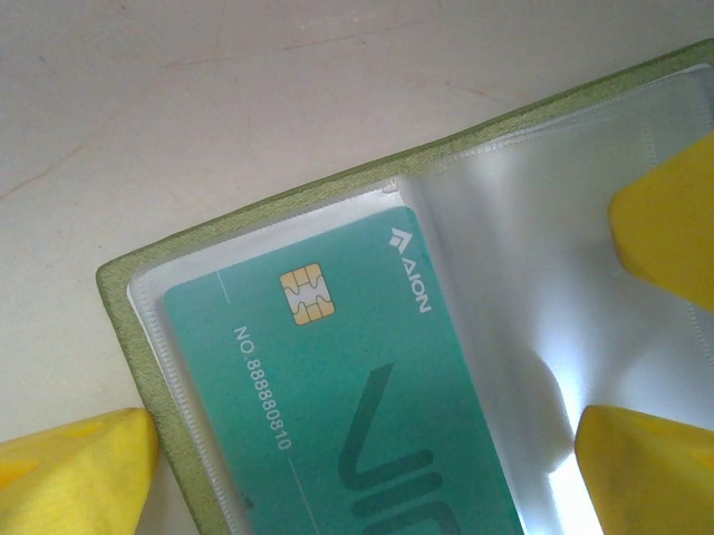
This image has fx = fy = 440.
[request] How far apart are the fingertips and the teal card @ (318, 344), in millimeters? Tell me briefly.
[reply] The Euclidean distance from the gripper fingertips to the teal card @ (318, 344) is 21 mm.
